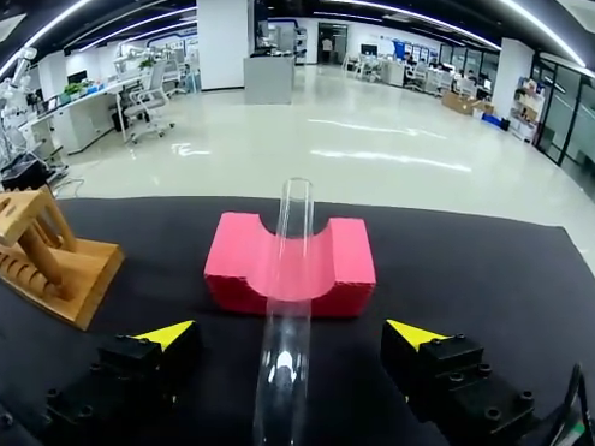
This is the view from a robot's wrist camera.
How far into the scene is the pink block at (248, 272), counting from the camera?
About 0.4 feet.
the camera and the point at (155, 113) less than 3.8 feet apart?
No.
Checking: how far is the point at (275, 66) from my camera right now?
About 9.9 feet.
